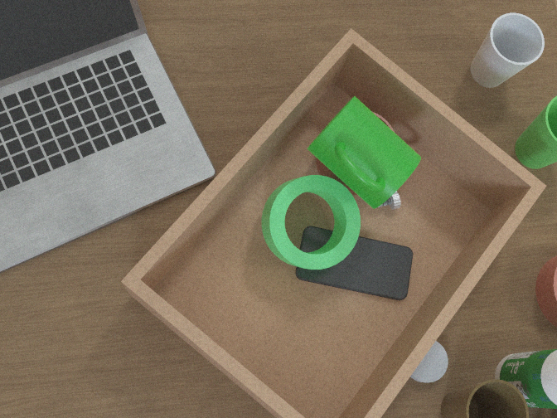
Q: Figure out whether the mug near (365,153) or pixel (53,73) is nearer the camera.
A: the mug near (365,153)
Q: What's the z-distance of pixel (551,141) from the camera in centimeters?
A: 84.5 cm
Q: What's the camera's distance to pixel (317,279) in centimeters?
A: 86.1 cm
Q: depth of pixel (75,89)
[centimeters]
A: 88.5 cm
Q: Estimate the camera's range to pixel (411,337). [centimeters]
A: 79.6 cm
